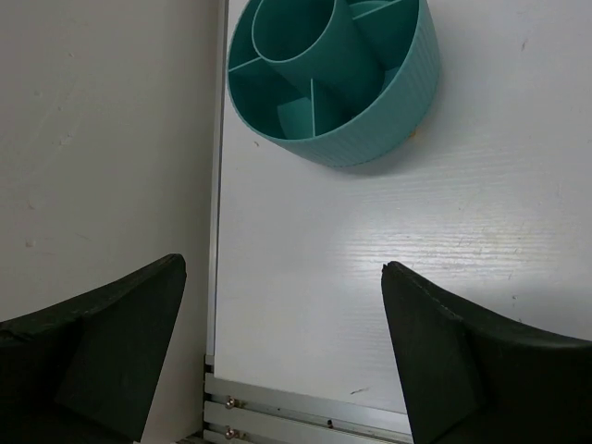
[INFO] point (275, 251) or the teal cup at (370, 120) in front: The teal cup at (370, 120).
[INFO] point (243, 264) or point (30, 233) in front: Point (30, 233).
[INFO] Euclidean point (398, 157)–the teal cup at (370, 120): 8.1 cm.
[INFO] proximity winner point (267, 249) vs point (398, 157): Point (398, 157).
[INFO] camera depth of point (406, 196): 29.1 cm.
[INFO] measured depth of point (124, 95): 36.4 cm.
